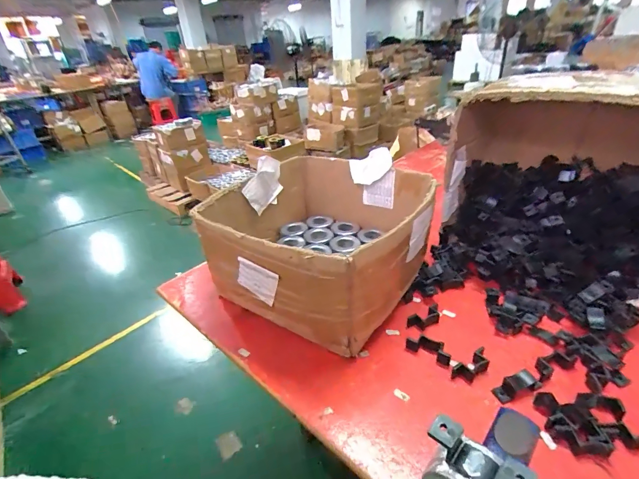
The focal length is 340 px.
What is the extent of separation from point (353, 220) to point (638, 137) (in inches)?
20.49

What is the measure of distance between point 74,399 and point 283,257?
59.79 inches

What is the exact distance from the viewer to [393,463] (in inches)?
14.72

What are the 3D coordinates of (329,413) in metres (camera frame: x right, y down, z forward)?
(0.012, 0.221, 0.427)

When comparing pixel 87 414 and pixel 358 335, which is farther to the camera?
pixel 87 414

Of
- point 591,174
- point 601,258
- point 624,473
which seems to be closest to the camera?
point 624,473

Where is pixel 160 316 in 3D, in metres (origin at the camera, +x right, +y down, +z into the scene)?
(-0.835, 0.404, 1.761)

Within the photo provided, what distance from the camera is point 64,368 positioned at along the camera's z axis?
1.50 m

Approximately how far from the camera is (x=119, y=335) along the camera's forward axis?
5.381 feet

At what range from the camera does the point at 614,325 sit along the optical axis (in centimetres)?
48.5

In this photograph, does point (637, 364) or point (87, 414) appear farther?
point (87, 414)

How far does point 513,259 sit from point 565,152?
0.811ft

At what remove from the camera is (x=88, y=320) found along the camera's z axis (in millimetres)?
2329

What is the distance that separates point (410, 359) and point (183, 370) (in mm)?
1364

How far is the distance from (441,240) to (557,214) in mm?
203

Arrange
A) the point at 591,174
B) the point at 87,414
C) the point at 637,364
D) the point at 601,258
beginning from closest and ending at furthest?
the point at 637,364, the point at 601,258, the point at 591,174, the point at 87,414

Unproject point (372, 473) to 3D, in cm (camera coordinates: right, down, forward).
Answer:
(5.8, 25.6, 36.7)

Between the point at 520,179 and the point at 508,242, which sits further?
the point at 520,179

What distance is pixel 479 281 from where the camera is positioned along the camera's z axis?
598 mm

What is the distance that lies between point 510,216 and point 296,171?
1.442 feet

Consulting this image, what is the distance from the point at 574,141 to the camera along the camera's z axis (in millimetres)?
629

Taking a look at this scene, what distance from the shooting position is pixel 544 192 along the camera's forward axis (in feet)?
2.05

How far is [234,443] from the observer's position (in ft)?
3.89
